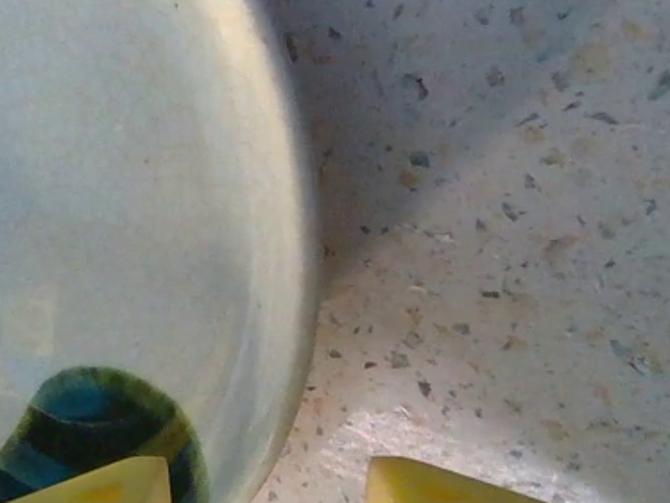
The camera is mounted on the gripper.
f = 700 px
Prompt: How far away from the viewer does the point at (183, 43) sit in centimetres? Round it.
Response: 12 centimetres

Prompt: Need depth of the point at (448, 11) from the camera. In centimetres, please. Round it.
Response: 10 centimetres

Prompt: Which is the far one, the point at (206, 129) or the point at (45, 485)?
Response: the point at (45, 485)

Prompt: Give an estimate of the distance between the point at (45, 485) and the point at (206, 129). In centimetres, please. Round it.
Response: 9 centimetres

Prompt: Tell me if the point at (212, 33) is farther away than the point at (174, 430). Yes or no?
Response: no

